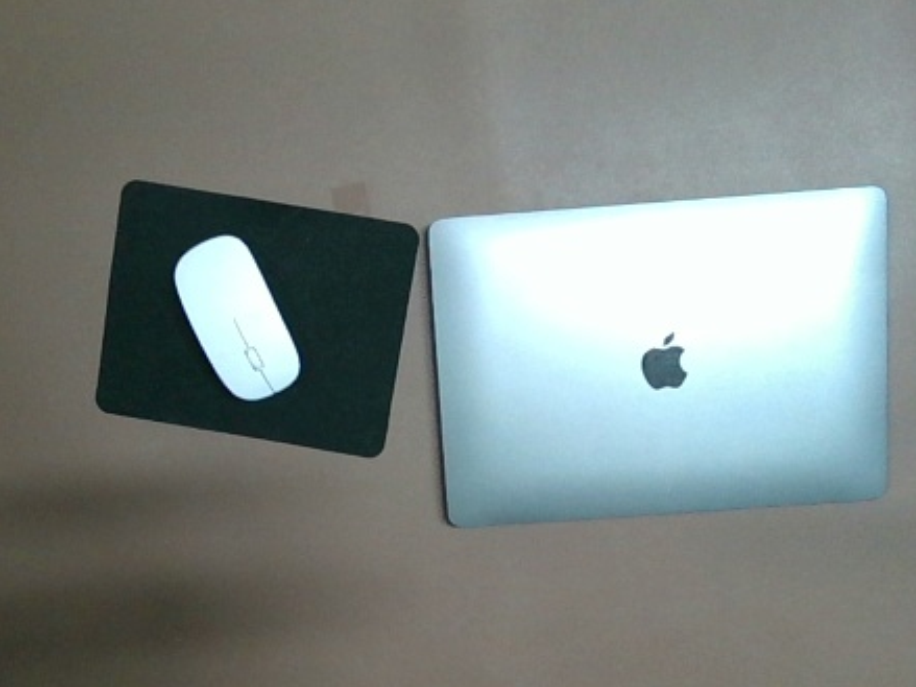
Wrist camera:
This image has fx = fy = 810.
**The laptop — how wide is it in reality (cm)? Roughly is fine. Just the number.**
21

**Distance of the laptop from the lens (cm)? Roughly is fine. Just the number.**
55

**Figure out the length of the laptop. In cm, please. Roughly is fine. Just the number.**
30

